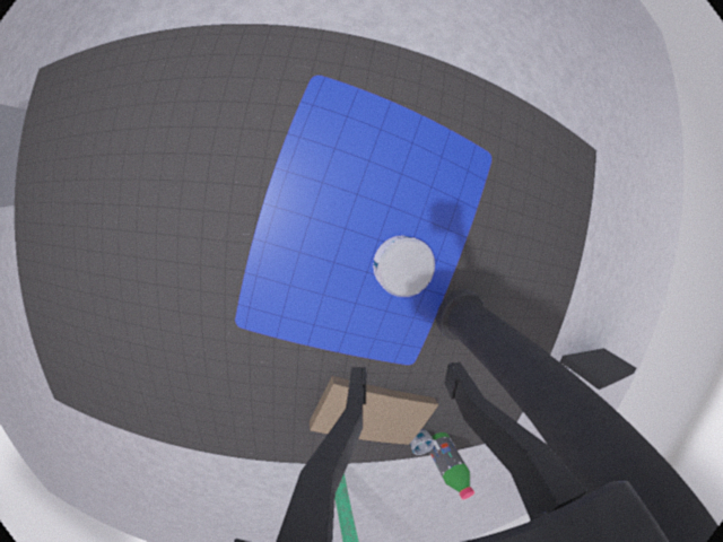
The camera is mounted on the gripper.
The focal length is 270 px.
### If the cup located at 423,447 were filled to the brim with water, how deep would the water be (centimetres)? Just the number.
3.5

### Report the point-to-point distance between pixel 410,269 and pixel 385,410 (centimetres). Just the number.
26.7

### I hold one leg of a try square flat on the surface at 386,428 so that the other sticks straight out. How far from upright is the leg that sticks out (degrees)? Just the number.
0

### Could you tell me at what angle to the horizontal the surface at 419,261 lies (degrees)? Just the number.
0

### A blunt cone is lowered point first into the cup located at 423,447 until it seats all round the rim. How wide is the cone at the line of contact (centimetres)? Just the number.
4.6

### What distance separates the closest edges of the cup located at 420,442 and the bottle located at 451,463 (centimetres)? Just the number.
1.2

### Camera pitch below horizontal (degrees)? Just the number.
72

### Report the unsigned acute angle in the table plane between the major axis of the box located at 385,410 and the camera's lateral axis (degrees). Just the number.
25

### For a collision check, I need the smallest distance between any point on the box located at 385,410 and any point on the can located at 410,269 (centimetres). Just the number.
17.5

